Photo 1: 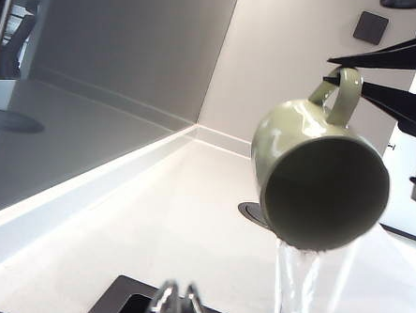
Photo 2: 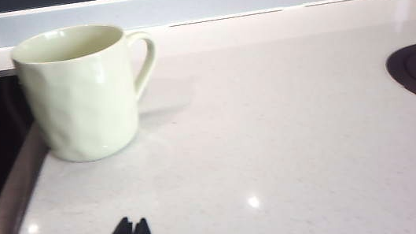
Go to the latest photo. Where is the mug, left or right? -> left
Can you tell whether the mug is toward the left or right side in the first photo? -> right
